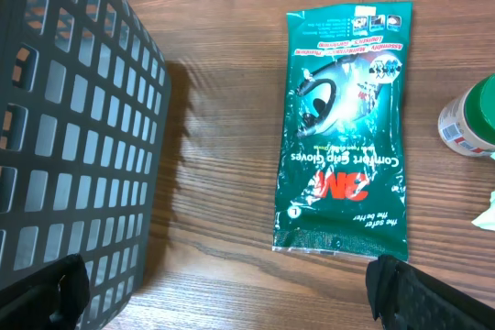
For the grey basket at (47, 137) to get to the flat green glove packet, it must be dragged across the image to the right.
Pushing the grey basket at (47, 137) to the flat green glove packet moves it, in depth from the camera, farther
Compared with the small green-capped jar, the jaws are further to the left in the image.
